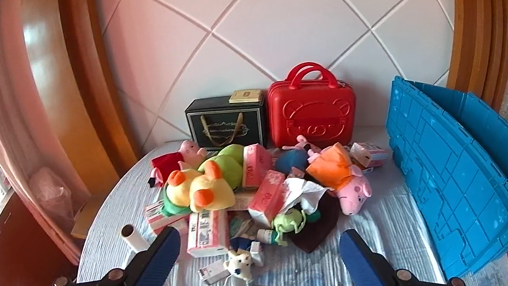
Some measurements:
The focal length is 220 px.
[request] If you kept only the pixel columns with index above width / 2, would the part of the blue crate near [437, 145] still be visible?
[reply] yes
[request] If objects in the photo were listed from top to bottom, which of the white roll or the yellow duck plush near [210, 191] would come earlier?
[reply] the yellow duck plush
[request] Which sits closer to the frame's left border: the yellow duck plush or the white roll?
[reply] the white roll
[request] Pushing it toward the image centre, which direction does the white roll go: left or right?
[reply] right
